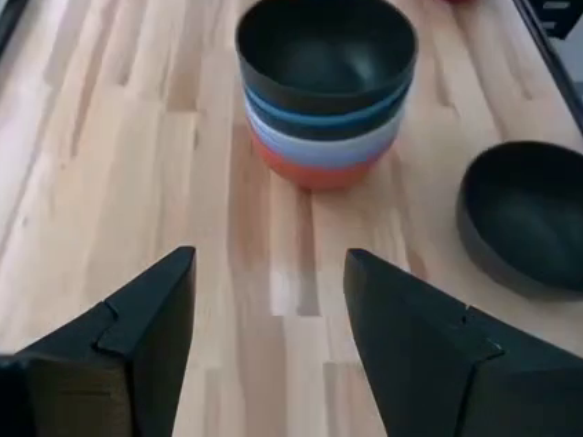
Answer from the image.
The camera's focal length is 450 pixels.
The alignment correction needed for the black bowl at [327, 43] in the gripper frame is 7.7 cm right and 4.4 cm up.
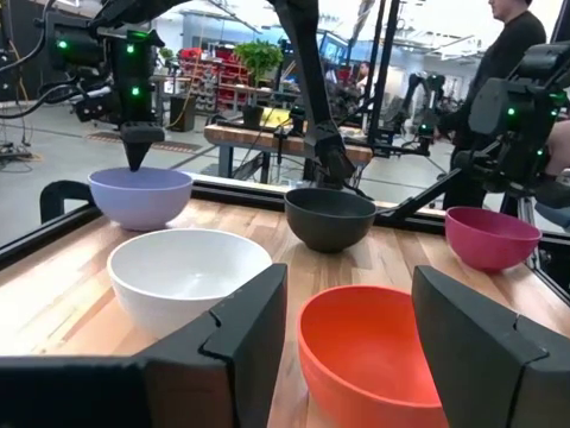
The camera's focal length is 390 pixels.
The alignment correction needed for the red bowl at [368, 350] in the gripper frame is 3.5 cm right and 19.4 cm down.
